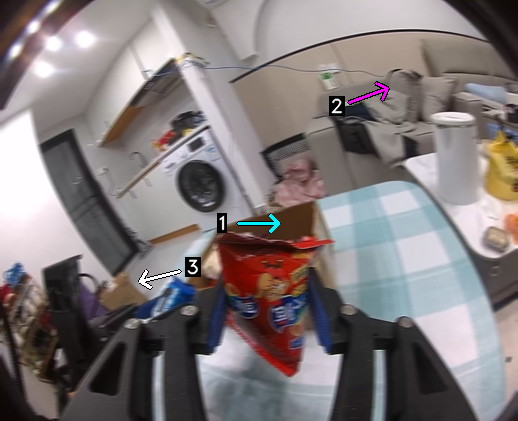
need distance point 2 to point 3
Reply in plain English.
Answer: Close to 10.2 feet.
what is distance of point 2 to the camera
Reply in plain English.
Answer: Somewhere near 3.6 feet.
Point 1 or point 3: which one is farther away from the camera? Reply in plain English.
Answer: My answer is point 3.
